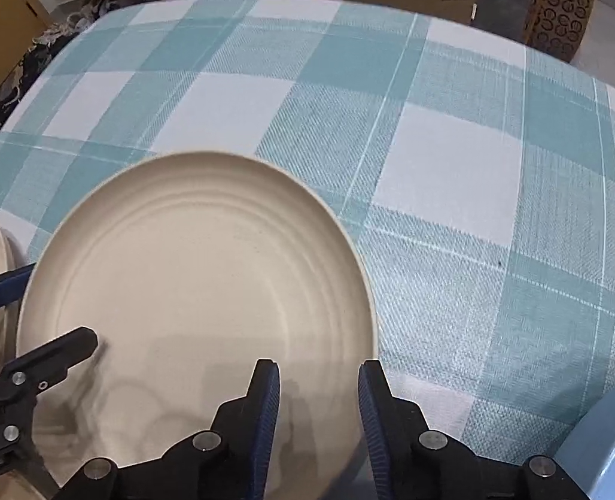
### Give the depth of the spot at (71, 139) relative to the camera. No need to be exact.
10 inches

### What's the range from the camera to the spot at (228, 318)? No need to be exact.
7 inches

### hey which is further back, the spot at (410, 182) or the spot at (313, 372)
The spot at (410, 182)

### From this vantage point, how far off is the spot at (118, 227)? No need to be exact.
8 inches

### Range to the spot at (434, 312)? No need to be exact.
6 inches

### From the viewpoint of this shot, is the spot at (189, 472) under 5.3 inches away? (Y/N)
Y

